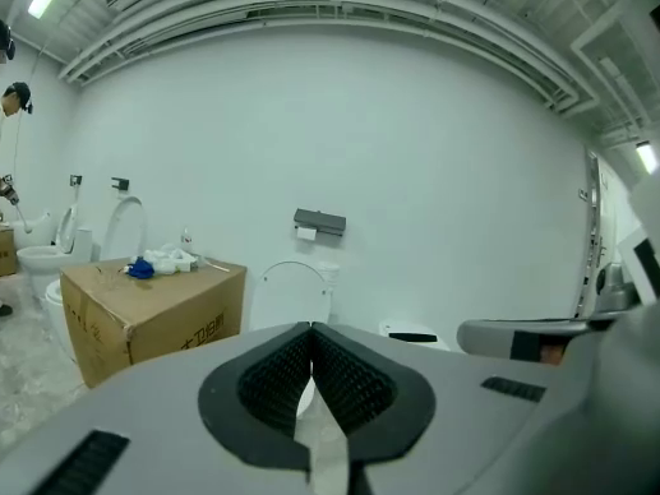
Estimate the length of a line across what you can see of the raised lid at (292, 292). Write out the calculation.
True size ≈ 36.6 cm
Opposite edges: (252, 297), (330, 289)
Size in pixels = √((330 − 252)² + (297 − 289)²) = 78 px
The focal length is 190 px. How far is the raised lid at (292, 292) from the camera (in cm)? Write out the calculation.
Depth = focal length × true size / size in pixels = 190 × 36.6 / 78 = 89.2 cm
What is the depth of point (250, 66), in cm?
118.5
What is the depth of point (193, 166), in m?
1.237
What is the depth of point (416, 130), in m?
1.051
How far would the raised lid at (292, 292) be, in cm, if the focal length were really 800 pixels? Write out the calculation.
Depth = focal length × true size / size in pixels = 800 × 36.6 / 78 = 375.4 cm
